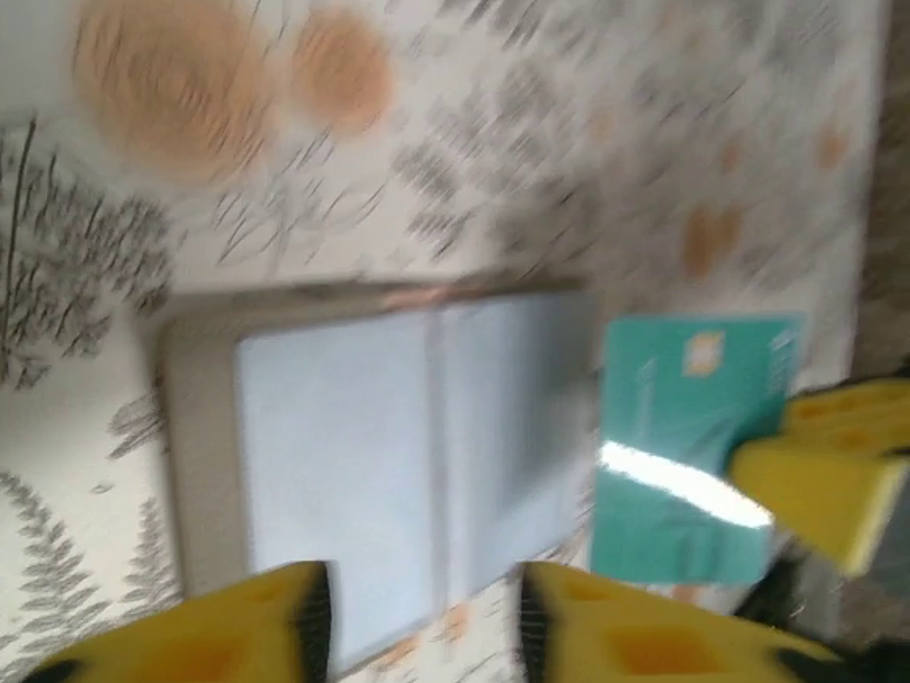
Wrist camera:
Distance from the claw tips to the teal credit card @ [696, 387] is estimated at one hundred fourteen millimetres.
